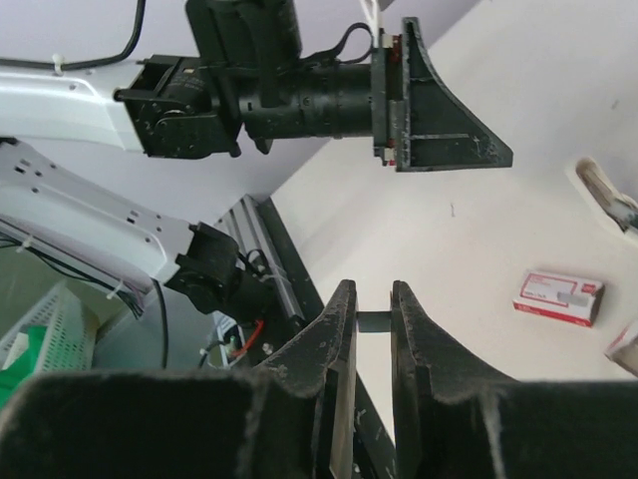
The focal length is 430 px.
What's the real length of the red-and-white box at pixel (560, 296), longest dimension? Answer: 6.4 cm
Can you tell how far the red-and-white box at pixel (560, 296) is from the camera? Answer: 36.1 cm
